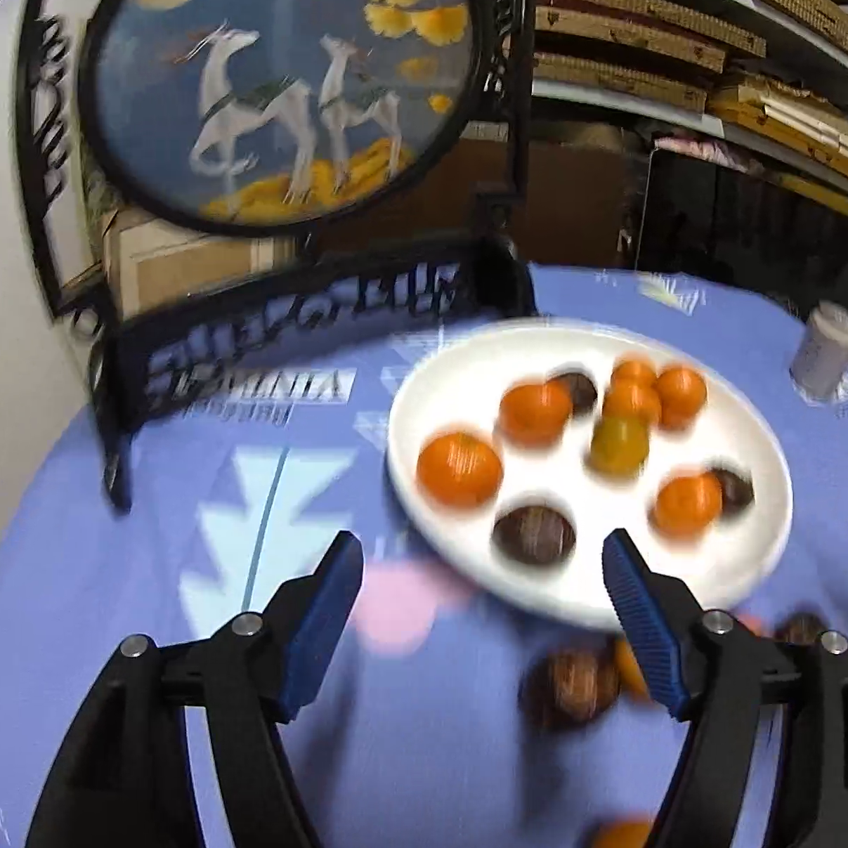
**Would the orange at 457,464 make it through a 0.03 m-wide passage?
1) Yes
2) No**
2) No

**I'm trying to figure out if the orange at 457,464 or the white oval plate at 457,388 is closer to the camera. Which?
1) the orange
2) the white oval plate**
1) the orange

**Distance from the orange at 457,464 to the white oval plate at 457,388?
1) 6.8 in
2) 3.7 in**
2) 3.7 in

